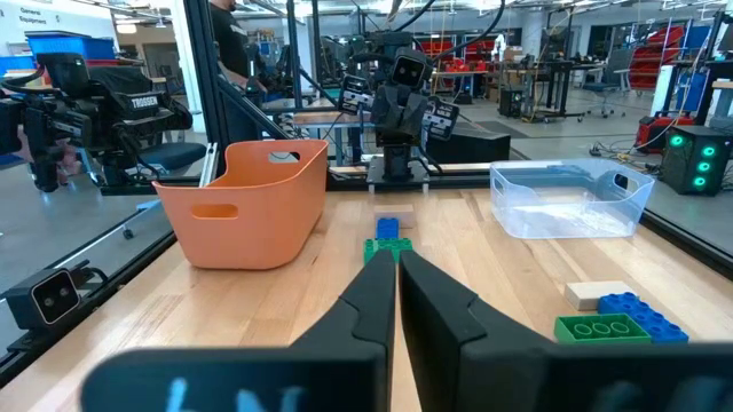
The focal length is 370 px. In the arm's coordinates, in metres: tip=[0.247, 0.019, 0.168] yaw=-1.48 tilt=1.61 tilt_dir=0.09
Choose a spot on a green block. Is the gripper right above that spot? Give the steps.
Green block: at (591, 330)
Where the gripper would land: below the picture
Gap right in the picture ≈ 0.178 m
Gap up in the picture ≈ 0.164 m
Picture right, in the arm's axes = (cos(yaw), sin(yaw)) = (cos(-1.48), sin(-1.48)) = (0.091, -0.996)
Picture up, in the arm's axes = (-sin(yaw), cos(yaw)) = (0.996, 0.091)
Move = gap right × picture right + gap up × picture up = 0.178 × (0.091, -0.996) + 0.164 × (0.996, 0.091) = (0.180, -0.162) m
New position = tip + move = (0.247, 0.019) + (0.180, -0.162) = (0.427, -0.143) m
Length of the move = √(0.180² + (-0.162)²) = 0.242 m
Lined up (within 0.02 m)? 0.242 ≥ 0.02, so no
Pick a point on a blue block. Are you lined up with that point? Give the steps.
Blue block: at (616, 303)
Where the gripper would land: below the picture
Gap right in the picture ≈ 0.220 m
Gap up in the picture ≈ 0.196 m
Picture right, in the arm's axes = (cos(yaw), sin(yaw)) = (cos(-1.48), sin(-1.48)) = (0.091, -0.996)
Picture up, in the arm's axes = (-sin(yaw), cos(yaw)) = (0.996, 0.091)
Move = gap right × picture right + gap up × picture up = 0.220 × (0.091, -0.996) + 0.196 × (0.996, 0.091) = (0.215, -0.201) m
New position = tip + move = (0.247, 0.019) + (0.215, -0.201) = (0.462, -0.182) m
Length of the move = √(0.215² + (-0.201)²) = 0.294 m
Lined up (within 0.02 m)? 0.294 ≥ 0.02, so no
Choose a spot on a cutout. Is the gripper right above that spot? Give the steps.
Cutout: at (202, 211)
Where the gripper would land: below the picture
Gap right in the picture ≈ -0.210 m
Gap up in the picture ≈ 0.322 m
Picture right, in the arm's axes = (cos(yaw), sin(yaw)) = (cos(-1.48), sin(-1.48)) = (0.091, -0.996)
Picture up, in the arm's axes = (-sin(yaw), cos(yaw)) = (0.996, 0.091)
Move = gap right × picture right + gap up × picture up = -0.210 × (0.091, -0.996) + 0.322 × (0.996, 0.091) = (0.302, 0.238) m
New position = tip + move = (0.247, 0.019) + (0.302, 0.238) = (0.549, 0.257) m
Length of the move = √(0.302² + 0.238²) = 0.385 m
Lined up (within 0.02 m)? 0.385 ≥ 0.02, so no
